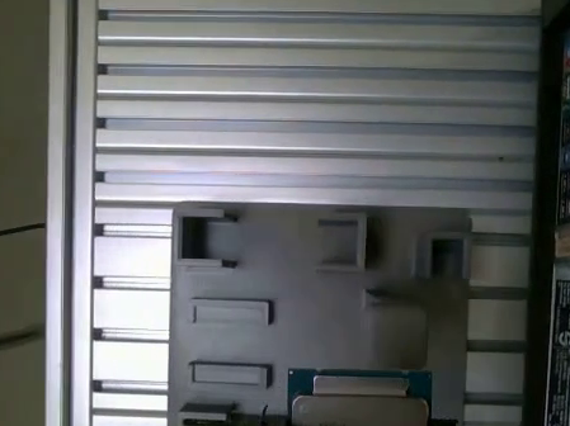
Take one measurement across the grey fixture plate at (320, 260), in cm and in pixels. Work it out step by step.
True span ~ 21.7 cm
Edges: (171, 338), (467, 345)
Span in pixels = sqrt((467 - 171)**2 + (345 - 338)**2) = 296 px
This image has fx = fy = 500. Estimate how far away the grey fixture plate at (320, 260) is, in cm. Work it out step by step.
Distance from the camera = focal length * true span / span in pixels = 500 * 21.7 / 296 = 36.7 cm
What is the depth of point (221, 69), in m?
0.370
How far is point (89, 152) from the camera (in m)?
0.374
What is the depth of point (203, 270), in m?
0.367
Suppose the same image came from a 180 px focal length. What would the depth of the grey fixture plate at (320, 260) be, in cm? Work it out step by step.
Distance from the camera = focal length * true span / span in pixels = 180 * 21.7 / 296 = 13.2 cm
